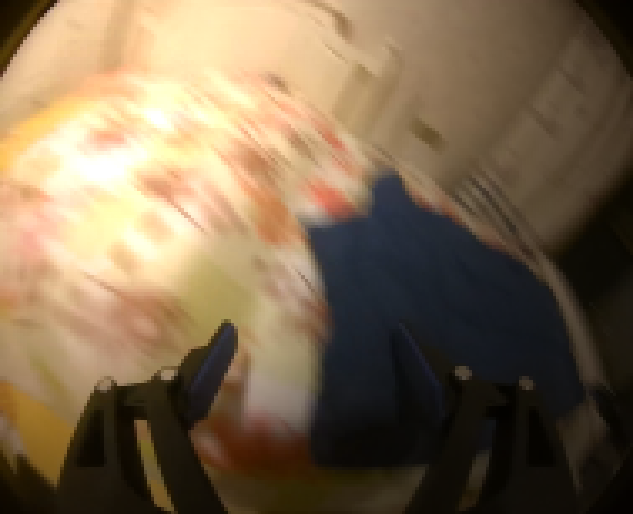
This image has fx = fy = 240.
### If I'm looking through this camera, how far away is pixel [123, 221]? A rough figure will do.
approx. 13 centimetres

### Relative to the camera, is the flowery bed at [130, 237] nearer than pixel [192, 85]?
yes

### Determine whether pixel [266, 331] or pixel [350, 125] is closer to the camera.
pixel [266, 331]

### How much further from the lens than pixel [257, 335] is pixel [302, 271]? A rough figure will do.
approx. 5 centimetres

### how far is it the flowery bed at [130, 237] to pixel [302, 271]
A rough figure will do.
approx. 14 centimetres

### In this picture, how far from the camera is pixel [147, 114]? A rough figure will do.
approx. 21 centimetres

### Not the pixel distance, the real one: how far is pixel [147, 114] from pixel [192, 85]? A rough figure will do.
approx. 16 centimetres

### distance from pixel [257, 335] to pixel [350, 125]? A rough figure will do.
approx. 119 centimetres

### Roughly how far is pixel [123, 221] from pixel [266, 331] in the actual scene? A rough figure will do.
approx. 13 centimetres

